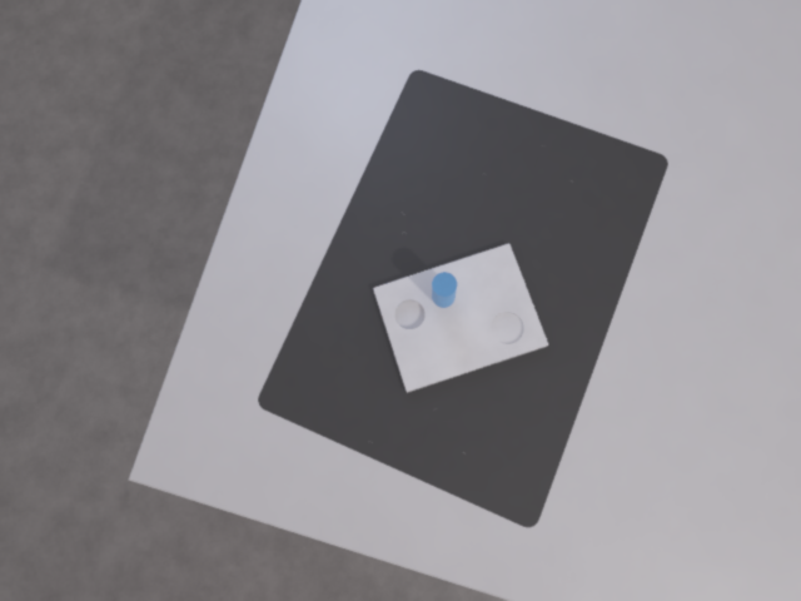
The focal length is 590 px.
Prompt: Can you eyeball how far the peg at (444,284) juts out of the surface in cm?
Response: 5.5cm.

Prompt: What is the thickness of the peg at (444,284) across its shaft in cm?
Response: 2.5cm.

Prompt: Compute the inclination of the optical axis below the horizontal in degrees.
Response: 77°.

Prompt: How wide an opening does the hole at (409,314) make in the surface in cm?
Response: 3.3cm.

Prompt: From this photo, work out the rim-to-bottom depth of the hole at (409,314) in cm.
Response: 0.9cm.

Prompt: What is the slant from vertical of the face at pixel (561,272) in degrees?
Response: 90°.

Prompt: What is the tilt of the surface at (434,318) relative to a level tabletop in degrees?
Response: 0°.

